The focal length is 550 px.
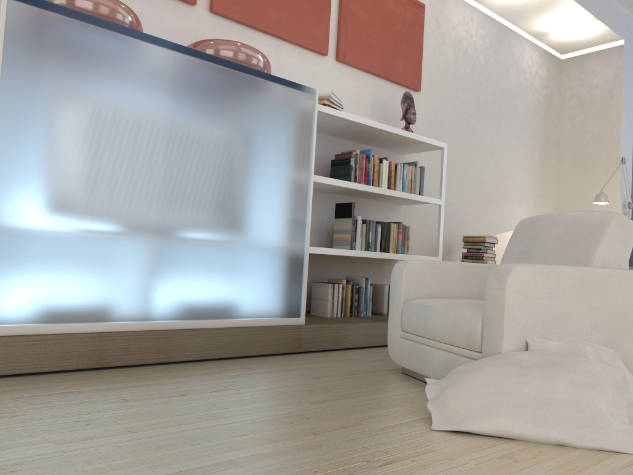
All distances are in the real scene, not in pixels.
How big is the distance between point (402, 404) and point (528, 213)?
183 inches

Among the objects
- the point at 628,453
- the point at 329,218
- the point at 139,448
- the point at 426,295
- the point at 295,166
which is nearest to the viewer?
the point at 139,448

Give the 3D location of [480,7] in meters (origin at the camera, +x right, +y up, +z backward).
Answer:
(1.67, 2.33, -5.57)

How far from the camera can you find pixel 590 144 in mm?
6362

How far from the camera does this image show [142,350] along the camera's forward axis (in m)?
2.54

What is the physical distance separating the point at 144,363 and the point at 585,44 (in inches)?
242

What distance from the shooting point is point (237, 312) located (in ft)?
9.55

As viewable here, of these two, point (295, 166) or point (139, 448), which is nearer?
point (139, 448)

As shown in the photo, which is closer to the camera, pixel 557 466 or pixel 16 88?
pixel 557 466

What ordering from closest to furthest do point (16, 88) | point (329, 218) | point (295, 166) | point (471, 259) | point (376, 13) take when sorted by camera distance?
point (16, 88) → point (295, 166) → point (329, 218) → point (376, 13) → point (471, 259)

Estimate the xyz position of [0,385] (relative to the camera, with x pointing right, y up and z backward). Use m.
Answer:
(-1.18, -0.56, -2.06)

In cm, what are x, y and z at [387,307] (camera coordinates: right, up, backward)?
(54, -52, -411)

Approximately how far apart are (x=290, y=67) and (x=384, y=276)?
1874 millimetres

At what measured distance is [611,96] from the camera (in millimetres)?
6225

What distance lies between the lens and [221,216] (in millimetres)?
2845

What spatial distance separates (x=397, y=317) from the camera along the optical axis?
2792mm

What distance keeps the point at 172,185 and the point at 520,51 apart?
4856 millimetres

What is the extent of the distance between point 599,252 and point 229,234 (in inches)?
69.5

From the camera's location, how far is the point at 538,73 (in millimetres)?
6330

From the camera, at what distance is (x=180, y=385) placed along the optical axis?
7.30 ft

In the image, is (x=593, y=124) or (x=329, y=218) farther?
(x=593, y=124)

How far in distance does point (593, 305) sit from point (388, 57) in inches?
120

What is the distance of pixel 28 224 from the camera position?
2.26 m
